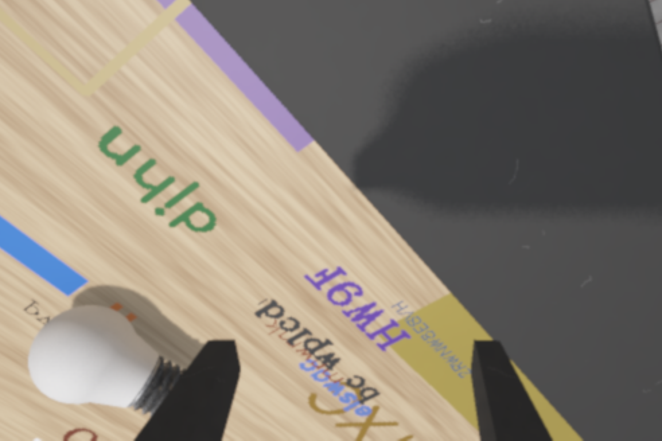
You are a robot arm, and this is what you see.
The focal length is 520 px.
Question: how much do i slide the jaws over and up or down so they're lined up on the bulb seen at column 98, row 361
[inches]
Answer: left 4 and down 2

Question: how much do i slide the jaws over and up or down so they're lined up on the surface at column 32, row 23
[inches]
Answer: left 4 and up 3

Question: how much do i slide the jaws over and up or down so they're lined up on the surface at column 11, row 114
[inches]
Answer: left 5 and up 1

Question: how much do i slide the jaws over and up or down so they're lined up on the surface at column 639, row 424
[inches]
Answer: right 6 and down 6

